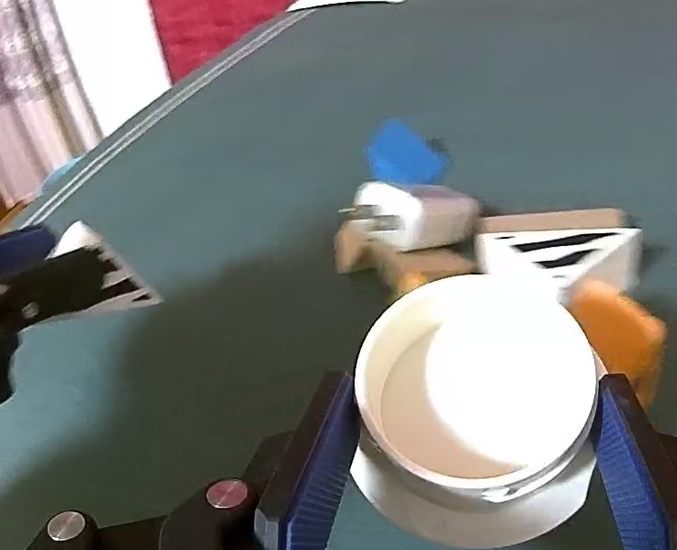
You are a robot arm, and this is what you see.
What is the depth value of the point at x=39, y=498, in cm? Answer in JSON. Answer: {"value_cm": 20.4}
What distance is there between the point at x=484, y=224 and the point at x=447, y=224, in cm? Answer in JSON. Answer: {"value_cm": 1.8}
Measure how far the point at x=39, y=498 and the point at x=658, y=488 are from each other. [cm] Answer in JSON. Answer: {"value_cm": 23.0}
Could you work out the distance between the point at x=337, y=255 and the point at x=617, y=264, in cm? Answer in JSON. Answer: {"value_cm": 12.6}
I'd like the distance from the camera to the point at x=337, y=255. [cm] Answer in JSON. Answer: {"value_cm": 26.2}
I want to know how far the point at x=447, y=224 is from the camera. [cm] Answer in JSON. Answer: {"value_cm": 22.5}
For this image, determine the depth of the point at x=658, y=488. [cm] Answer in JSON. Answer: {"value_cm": 7.1}
